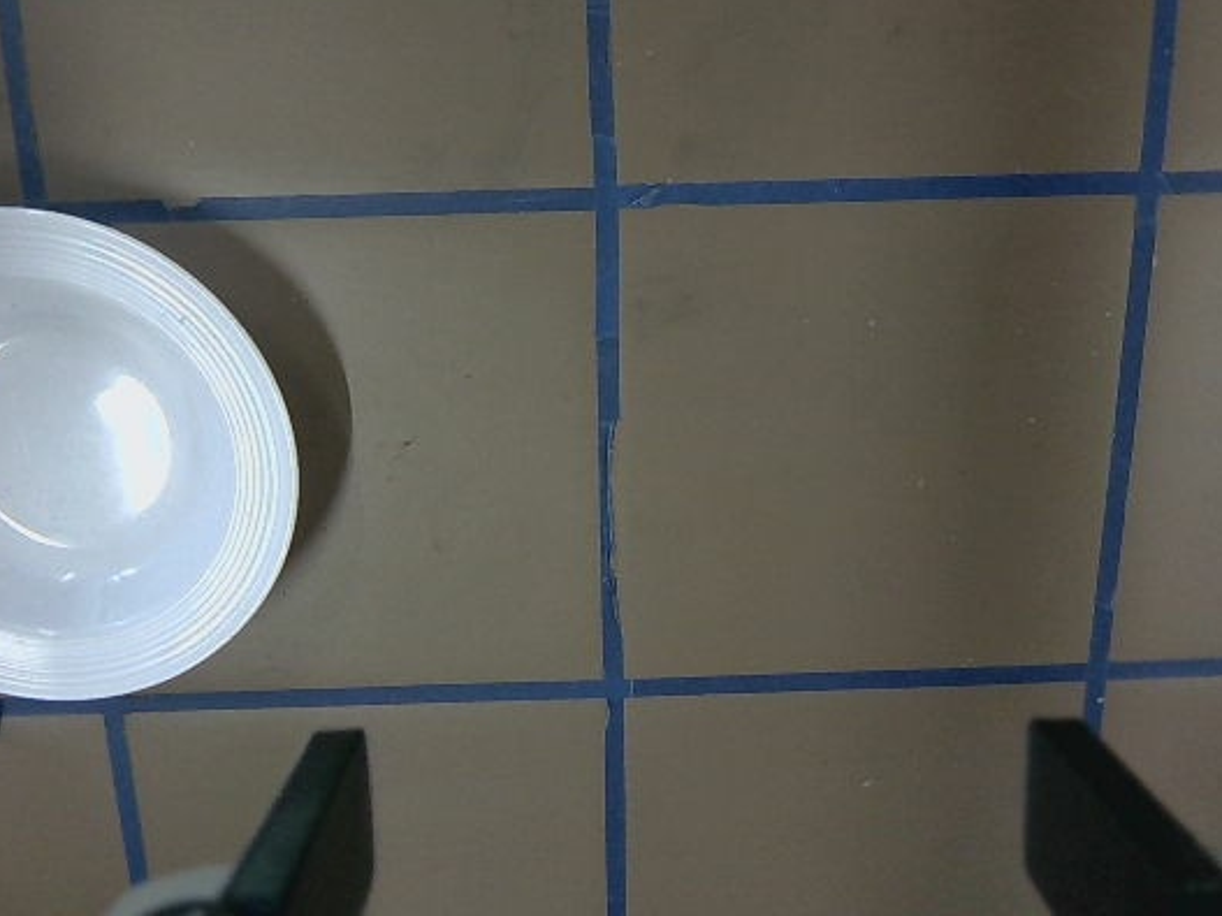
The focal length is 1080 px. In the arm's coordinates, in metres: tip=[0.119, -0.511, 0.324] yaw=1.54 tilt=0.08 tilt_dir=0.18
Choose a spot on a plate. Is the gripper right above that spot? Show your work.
Plate: pixel (82, 446)
Going straight down, the gripper lands at: (625, 348)
Error right in the picture ~ -0.245 m
Error up in the picture ~ -0.038 m
Picture right, in the arm's axes = (cos(yaw), sin(yaw)) = (cos(1.54), sin(1.54)) = (0.031, 1.000)
Picture up, in the arm's axes = (-sin(yaw), cos(yaw)) = (-1.000, 0.031)
Move = error right * picture right + error up * picture up = -0.245 * (0.031, 1.000) + (-0.038) * (-1.000, 0.031) = (0.030, -0.246) m
Target = tip + move = (0.119, -0.511) + (0.030, -0.246) = (0.149, -0.757) m
Distance to move = sqrt(0.030**2 + (-0.246)**2) = 0.248 m
Lined up (within 0.02 m)? 0.248 >= 0.02, so no
